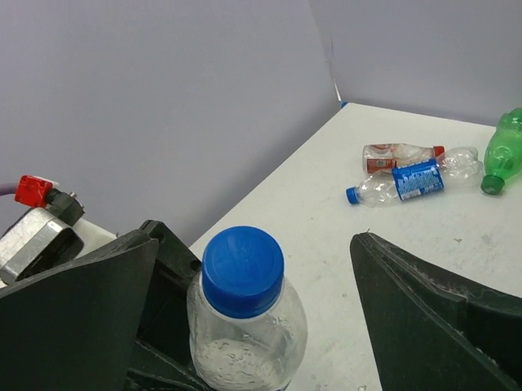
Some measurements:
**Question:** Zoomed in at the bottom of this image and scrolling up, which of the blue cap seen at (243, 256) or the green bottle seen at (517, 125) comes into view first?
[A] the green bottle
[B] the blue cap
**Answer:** [B]

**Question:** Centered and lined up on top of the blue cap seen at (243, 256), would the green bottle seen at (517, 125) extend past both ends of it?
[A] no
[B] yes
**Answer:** [B]

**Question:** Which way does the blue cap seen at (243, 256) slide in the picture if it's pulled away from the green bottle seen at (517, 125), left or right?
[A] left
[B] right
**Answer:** [A]

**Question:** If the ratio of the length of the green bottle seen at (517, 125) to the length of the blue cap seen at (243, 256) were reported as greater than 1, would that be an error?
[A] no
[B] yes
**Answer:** [A]

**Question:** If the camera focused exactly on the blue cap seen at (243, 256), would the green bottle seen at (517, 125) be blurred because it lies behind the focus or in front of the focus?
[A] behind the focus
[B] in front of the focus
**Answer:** [A]

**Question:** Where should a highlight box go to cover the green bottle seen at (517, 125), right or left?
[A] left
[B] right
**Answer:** [B]

